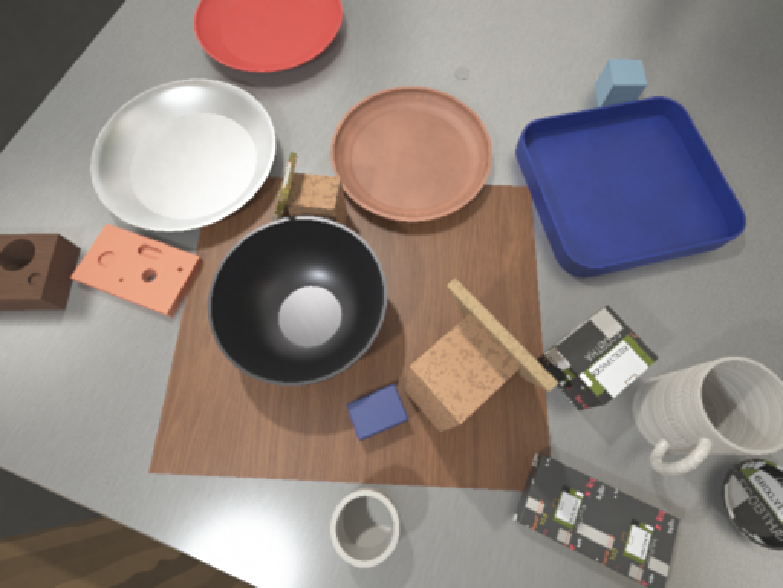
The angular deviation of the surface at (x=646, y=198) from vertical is 90 deg.
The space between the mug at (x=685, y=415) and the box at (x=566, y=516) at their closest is 3.3 centimetres.
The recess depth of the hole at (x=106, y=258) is 0.4 centimetres.
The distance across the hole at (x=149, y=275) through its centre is 1.8 centimetres.
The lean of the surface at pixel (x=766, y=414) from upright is 0 deg.
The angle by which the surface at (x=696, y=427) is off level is 90 deg.
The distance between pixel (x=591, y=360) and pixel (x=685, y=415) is 8.7 centimetres.
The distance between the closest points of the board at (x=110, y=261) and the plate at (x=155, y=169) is 1.2 centimetres.
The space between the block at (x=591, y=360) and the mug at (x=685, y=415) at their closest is 2.1 centimetres.
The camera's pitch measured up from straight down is 20 deg.
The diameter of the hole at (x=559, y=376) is 3.1 centimetres.
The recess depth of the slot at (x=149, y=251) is 0.8 centimetres.
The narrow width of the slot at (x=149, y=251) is 1.4 centimetres.
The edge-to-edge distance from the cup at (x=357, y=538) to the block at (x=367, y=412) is 4.4 centimetres.
